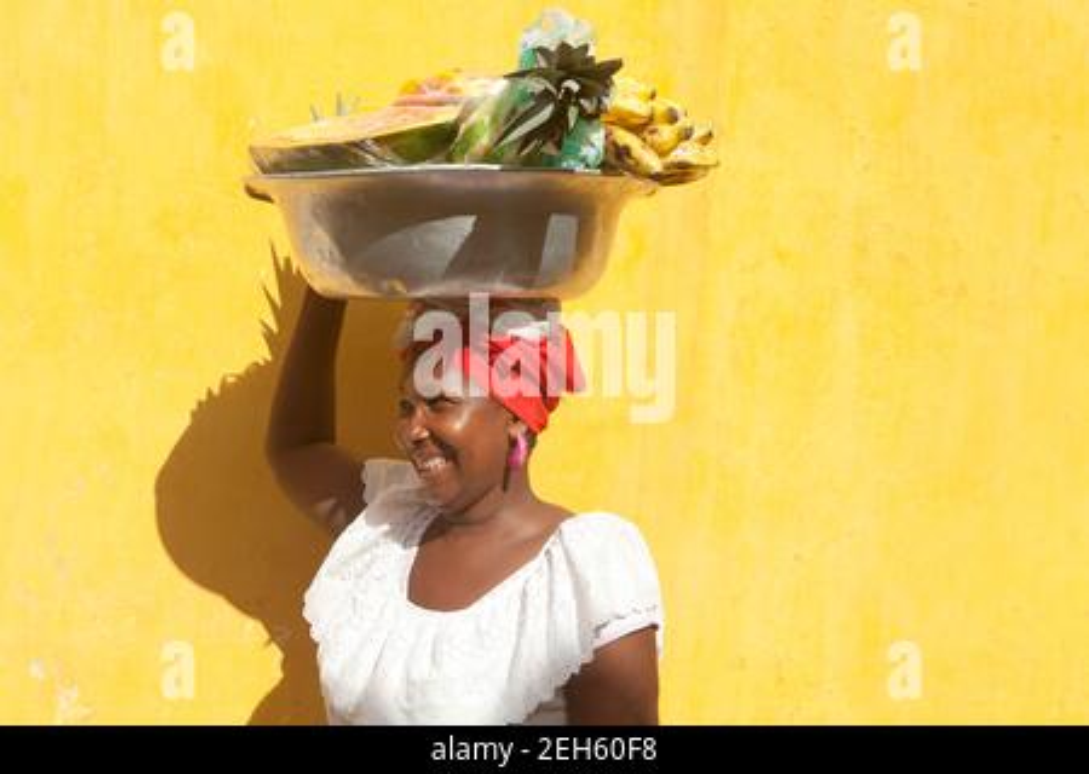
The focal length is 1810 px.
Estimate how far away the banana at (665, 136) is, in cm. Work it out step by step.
Endpoints: (642, 133), (693, 133)
True size ≈ 8.3 cm
Size in the image = 693 - 642 = 51 px
Distance from the camera = focal length × true size / size in the image = 1810 × 8.3 / 51 = 294.6 cm
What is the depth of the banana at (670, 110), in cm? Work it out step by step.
Endpoints: (651, 111), (685, 111)
True size ≈ 5.5 cm
Size in the image = 685 - 651 = 34 px
Distance from the camera = focal length × true size / size in the image = 1810 × 5.5 / 34 = 292.8 cm
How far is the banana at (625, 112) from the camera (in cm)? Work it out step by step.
Endpoints: (605, 113), (652, 113)
True size ≈ 7.5 cm
Size in the image = 652 - 605 = 47 px
Distance from the camera = focal length × true size / size in the image = 1810 × 7.5 / 47 = 288.8 cm
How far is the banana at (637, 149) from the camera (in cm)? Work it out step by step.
Endpoints: (606, 131), (664, 170)
True size ≈ 11.0 cm
Size in the image = √((664 - 606)² + (170 - 131)²) = 70 px
Distance from the camera = focal length × true size / size in the image = 1810 × 11.0 / 70 = 284.4 cm
